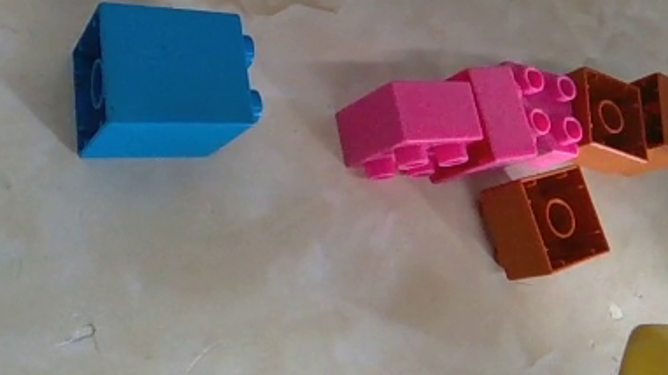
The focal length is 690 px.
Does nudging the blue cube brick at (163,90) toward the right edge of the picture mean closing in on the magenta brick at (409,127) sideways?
yes

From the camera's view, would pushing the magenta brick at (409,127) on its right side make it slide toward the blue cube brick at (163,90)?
yes

